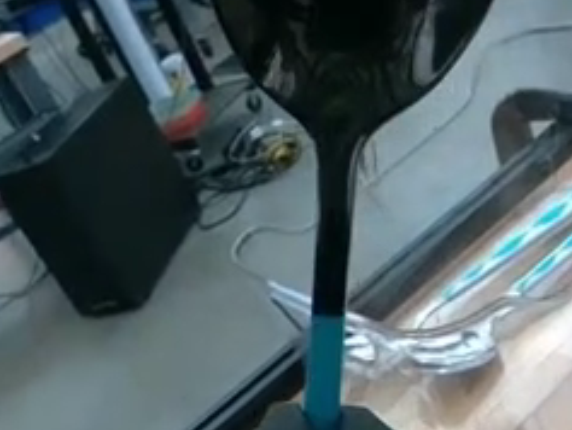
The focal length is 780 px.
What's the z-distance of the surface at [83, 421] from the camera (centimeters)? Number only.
210.1
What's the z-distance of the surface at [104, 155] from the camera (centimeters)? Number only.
254.2
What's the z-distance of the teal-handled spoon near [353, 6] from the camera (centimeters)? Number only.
9.7
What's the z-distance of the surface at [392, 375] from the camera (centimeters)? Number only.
42.9
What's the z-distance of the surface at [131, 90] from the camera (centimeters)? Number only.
274.9
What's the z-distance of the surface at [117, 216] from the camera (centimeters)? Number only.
252.4
